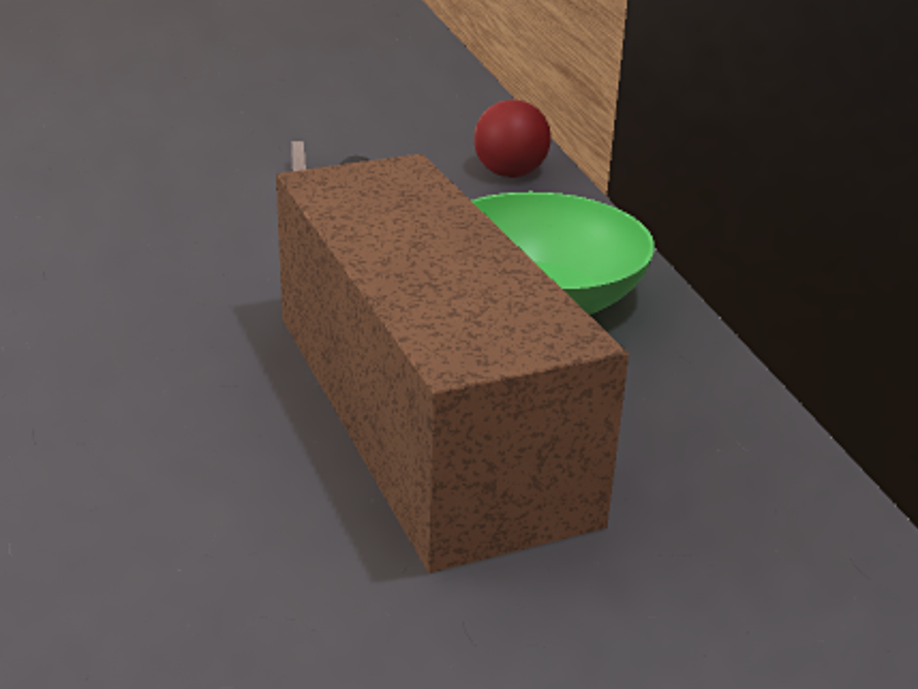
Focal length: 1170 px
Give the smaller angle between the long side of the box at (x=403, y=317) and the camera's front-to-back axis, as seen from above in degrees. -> 25
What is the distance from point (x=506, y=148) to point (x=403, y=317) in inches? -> 14
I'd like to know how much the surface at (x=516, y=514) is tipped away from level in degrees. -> 90
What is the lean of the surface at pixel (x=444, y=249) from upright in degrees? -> 90
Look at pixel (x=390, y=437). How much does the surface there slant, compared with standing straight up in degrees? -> 0
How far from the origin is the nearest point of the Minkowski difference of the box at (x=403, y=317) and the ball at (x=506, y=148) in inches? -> 7
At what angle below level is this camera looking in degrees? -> 32
